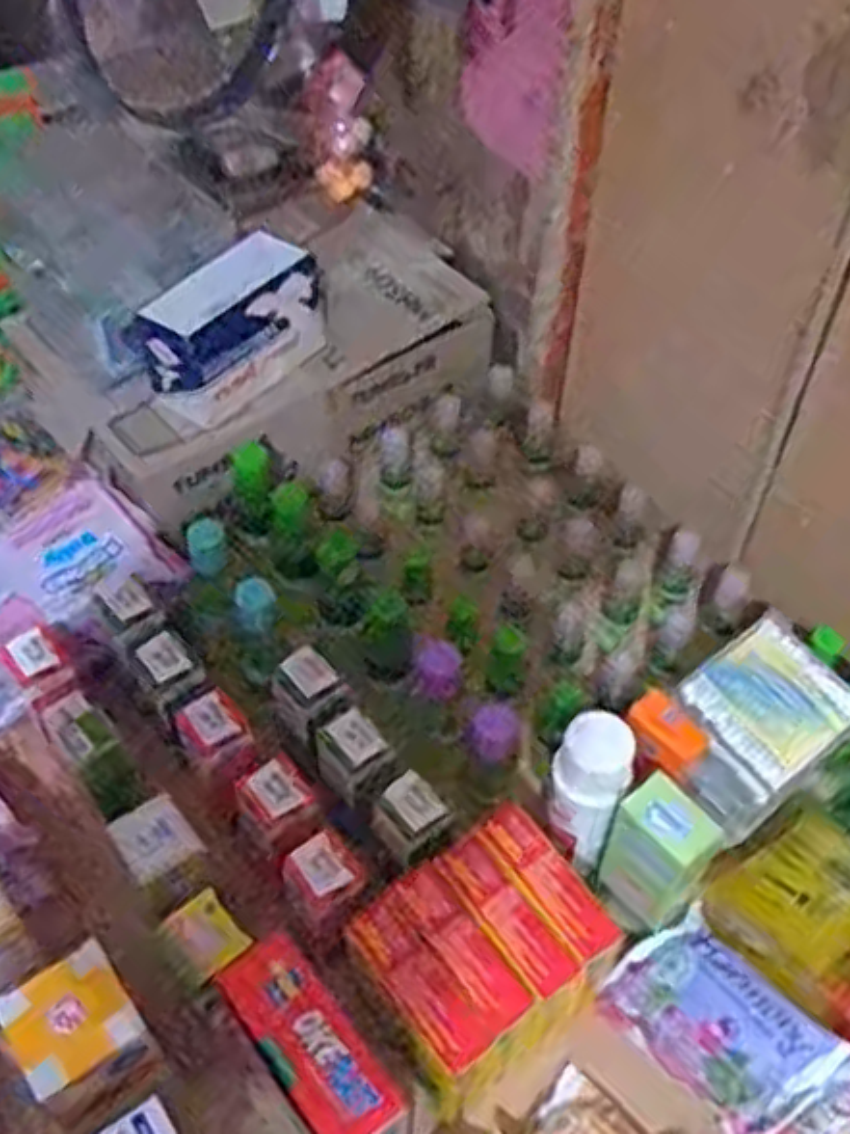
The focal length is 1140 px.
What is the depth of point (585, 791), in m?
0.577
